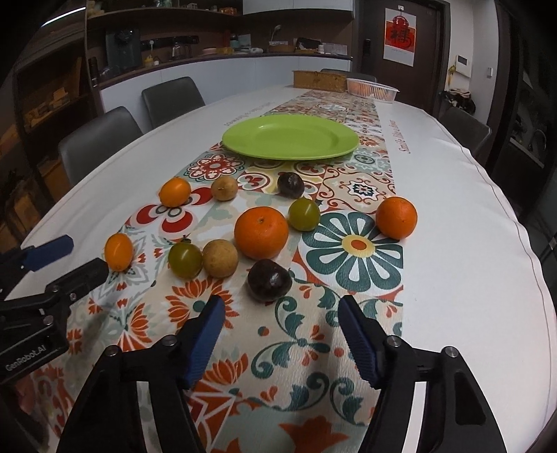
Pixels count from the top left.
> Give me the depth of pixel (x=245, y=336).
127 mm
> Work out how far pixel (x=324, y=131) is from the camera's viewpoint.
350 mm
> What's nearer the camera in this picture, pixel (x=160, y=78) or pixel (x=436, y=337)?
Pixel (x=436, y=337)
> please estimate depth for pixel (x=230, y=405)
95 mm
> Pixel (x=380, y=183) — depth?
248 mm
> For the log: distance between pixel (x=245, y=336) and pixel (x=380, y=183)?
235 mm
